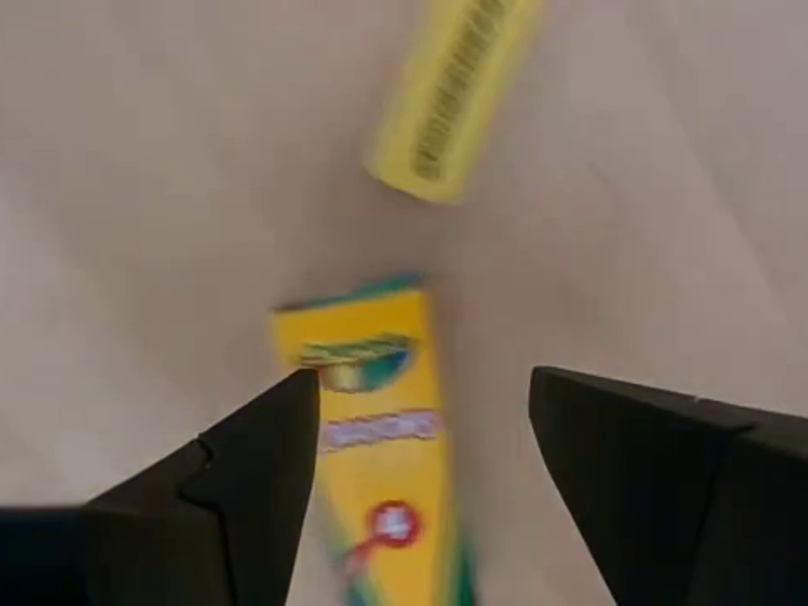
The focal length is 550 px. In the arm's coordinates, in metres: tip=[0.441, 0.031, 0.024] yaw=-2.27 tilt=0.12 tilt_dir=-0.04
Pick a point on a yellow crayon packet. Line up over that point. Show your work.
Yellow crayon packet: pixel (367, 440)
Going straight down, the gripper lands at: (433, 359)
Offset right in the picture ≈ -0.016 m
Offset up in the picture ≈ -0.020 m
Picture right, in the arm's axes = (cos(yaw), sin(yaw)) = (cos(-2.27), sin(-2.27)) = (-0.644, -0.765)
Picture up, in the arm's axes = (-sin(yaw), cos(yaw)) = (0.765, -0.644)
Move = offset right · picture right + offset up · picture up = -0.016 · (-0.644, -0.765) + (-0.020) · (0.765, -0.644) = (-0.005, 0.025) m
New position = tip + move = (0.441, 0.031) + (-0.005, 0.025) = (0.436, 0.056) m
Length of the move = √((-0.005)² + 0.025²) = 0.025 m
Lined up already (within 0.02 m)? 0.025 ≥ 0.02, so no
